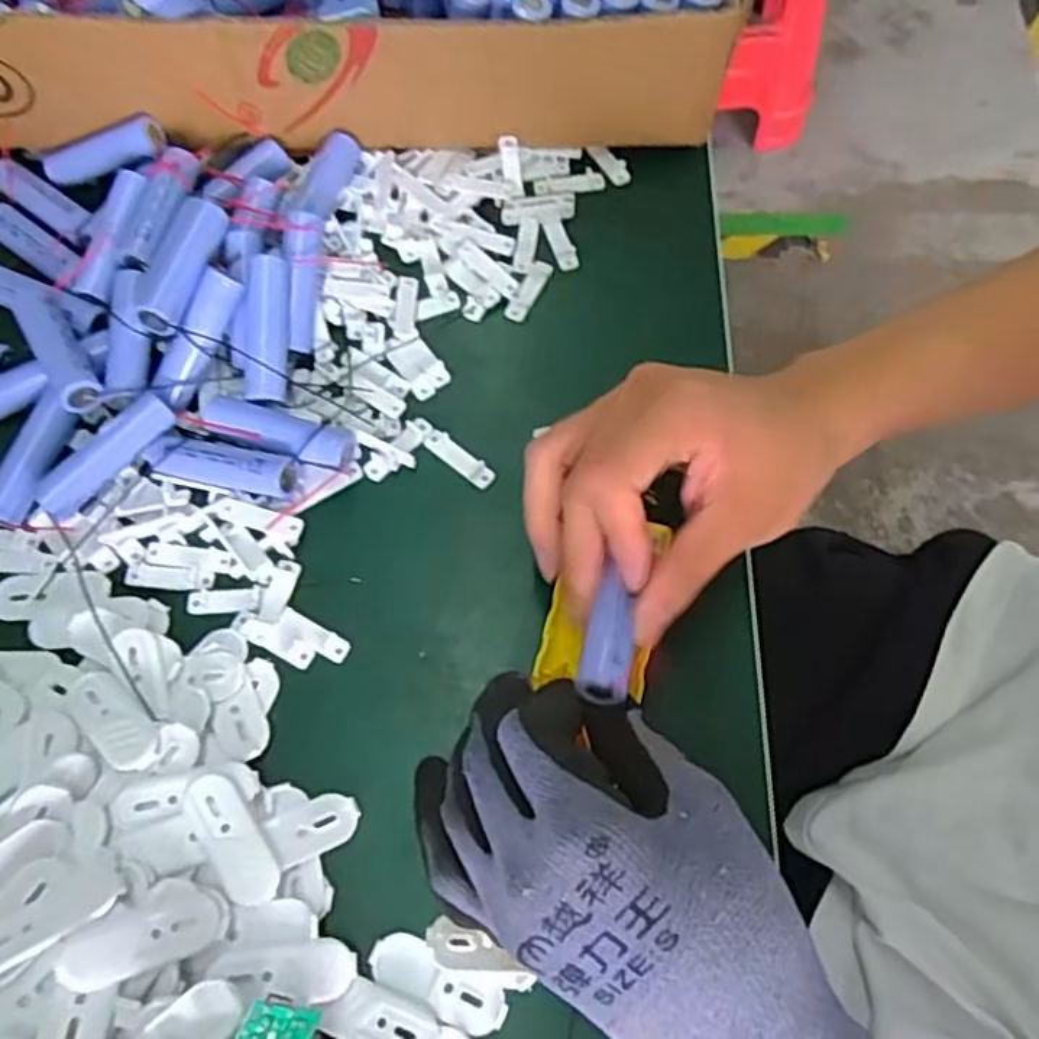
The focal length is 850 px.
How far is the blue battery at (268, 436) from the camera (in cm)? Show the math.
Opposite edges: (200, 406), (353, 458)
Actual size ≈ 7.1 cm
Size in pixels = √((353 - 200)² + (458 - 406)²) = 162 px
Depth = focal length × actual size / size in pixels = 850 × 7.1 / 162 = 37.3 cm
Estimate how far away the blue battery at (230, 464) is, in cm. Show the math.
Opposite edges: (144, 454), (296, 480)
Actual size ≈ 6.6 cm
Size in pixels = √((296 - 144)² + (480 - 454)²) = 154 px
Depth = focal length × actual size / size in pixels = 850 × 6.6 / 154 = 36.4 cm
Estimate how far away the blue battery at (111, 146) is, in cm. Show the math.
Opposite edges: (45, 174), (161, 130)
Actual size ≈ 6.4 cm
Size in pixels = √((161 - 45)² + (174 - 130)²) = 124 px
Depth = focal length × actual size / size in pixels = 850 × 6.4 / 124 = 43.9 cm
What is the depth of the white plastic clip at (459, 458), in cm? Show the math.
Opposite edges: (425, 433), (492, 484)
Actual size ≈ 3.8 cm
Size in pixels = √((492 - 425)² + (484 - 433)²) = 84 px
Depth = focal length × actual size / size in pixels = 850 × 3.8 / 84 = 38.5 cm
